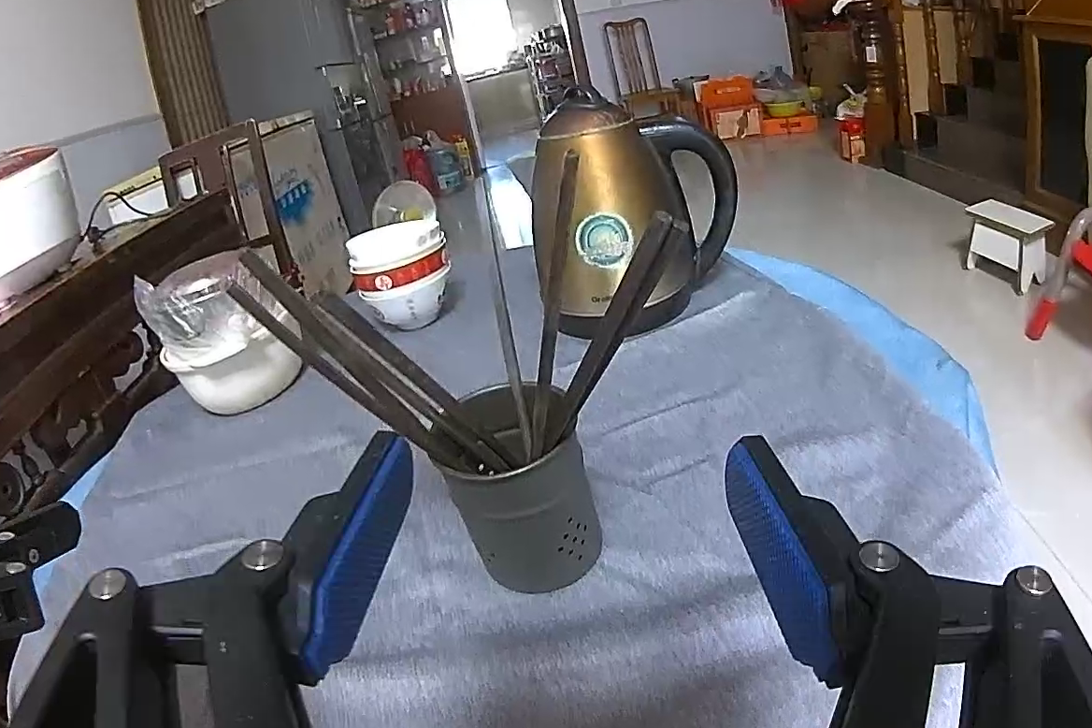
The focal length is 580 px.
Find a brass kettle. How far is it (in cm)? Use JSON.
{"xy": [627, 178], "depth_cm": 51.6}
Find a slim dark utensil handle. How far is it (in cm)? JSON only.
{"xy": [643, 270], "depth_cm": 21.0}
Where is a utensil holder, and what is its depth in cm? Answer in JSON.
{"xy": [529, 519], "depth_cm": 27.1}
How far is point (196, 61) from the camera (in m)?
2.408
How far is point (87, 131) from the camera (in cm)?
156.8
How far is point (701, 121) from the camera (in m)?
4.234
